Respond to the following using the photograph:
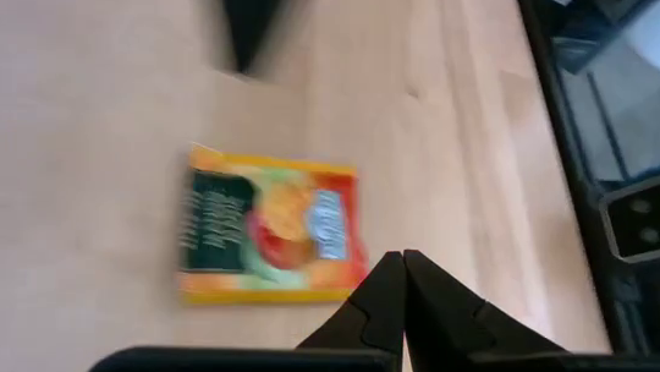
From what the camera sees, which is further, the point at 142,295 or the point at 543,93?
the point at 543,93

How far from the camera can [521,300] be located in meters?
0.20

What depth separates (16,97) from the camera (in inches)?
5.99

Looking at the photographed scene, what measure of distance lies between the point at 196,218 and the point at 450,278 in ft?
0.35

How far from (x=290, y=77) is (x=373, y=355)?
18.8 centimetres

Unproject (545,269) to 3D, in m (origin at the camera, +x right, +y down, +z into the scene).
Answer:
(0.125, 0.048, 0.220)

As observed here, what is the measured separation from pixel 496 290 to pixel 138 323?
0.17 metres

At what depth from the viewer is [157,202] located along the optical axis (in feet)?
0.51

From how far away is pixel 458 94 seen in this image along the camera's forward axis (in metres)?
0.26

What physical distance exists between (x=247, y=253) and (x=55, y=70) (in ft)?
0.34

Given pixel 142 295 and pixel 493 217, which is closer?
pixel 142 295

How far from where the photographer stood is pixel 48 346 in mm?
123

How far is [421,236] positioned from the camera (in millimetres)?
195

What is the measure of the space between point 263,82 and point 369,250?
0.10m

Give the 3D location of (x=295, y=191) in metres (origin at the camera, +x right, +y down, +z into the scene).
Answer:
(-0.015, 0.003, 0.178)

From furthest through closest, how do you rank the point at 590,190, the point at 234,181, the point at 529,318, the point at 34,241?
the point at 590,190 → the point at 529,318 → the point at 234,181 → the point at 34,241

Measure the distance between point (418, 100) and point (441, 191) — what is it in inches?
2.37

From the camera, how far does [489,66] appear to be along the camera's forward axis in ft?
0.94

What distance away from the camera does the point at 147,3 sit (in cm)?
19.3

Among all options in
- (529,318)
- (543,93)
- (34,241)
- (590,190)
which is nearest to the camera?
(34,241)

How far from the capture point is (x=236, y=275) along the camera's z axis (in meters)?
0.15

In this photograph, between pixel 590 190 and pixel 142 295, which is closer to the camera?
pixel 142 295

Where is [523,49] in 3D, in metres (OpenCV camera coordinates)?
(0.158, -0.111, 0.317)
